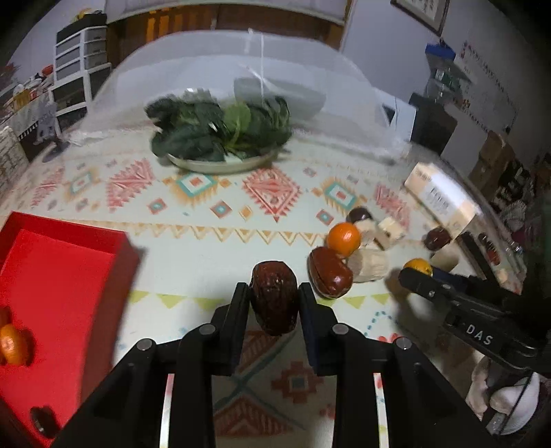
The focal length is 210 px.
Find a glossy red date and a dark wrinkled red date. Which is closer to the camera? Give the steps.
Glossy red date: at (329, 277), depth ≈ 15.2 cm
Dark wrinkled red date: at (274, 296), depth ≈ 10.9 cm
Comparison: 10.9 < 15.2
Answer: dark wrinkled red date
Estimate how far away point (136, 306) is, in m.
0.130
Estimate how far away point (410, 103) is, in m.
1.121
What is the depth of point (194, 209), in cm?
20.4
